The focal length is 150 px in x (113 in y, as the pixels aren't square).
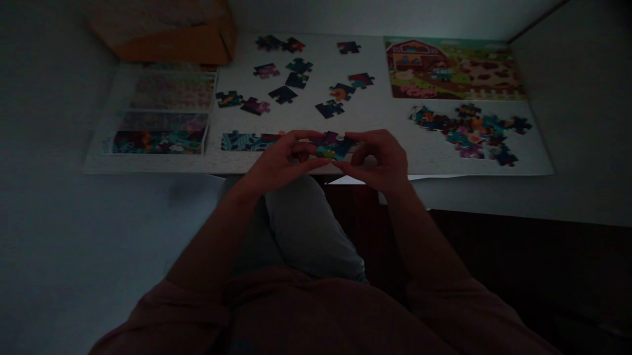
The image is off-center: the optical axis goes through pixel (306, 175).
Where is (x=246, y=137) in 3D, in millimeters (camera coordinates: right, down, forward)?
(-114, -96, 292)

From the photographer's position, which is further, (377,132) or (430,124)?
(430,124)

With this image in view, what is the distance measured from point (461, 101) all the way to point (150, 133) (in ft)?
2.072

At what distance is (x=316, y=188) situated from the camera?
14.97 inches

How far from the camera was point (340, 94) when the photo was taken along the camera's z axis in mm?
322

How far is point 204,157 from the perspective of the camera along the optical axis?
0.927 feet

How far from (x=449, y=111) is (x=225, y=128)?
463mm

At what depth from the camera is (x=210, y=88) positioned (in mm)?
308

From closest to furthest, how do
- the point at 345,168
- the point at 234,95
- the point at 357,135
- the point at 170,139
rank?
the point at 357,135
the point at 345,168
the point at 170,139
the point at 234,95

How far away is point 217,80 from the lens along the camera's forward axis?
314mm

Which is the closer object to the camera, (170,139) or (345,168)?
(345,168)

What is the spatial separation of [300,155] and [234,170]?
0.434 feet

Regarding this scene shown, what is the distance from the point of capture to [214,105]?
11.97 inches

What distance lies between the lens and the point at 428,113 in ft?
1.033

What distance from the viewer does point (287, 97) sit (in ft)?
1.031

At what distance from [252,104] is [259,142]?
0.353 ft

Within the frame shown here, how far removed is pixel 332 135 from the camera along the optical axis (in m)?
0.216

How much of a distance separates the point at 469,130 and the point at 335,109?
270 millimetres

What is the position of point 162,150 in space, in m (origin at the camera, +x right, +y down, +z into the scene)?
(-0.261, -0.060, 0.277)

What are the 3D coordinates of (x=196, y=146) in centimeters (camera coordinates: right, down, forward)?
(-20.1, -6.9, 28.0)

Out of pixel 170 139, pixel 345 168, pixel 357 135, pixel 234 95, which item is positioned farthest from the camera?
pixel 234 95

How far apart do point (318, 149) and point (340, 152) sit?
0.033 meters

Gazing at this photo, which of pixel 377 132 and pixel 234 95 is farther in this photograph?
pixel 234 95
